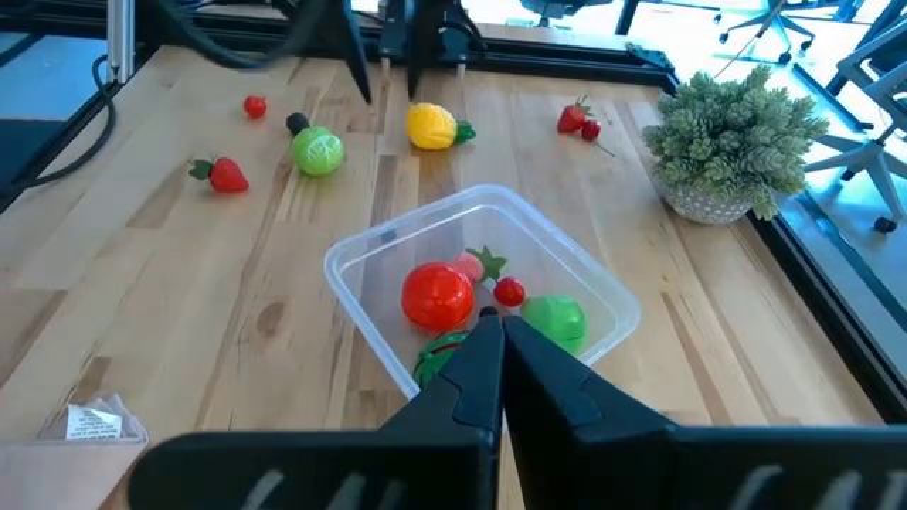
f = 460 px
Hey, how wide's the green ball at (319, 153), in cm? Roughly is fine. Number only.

5

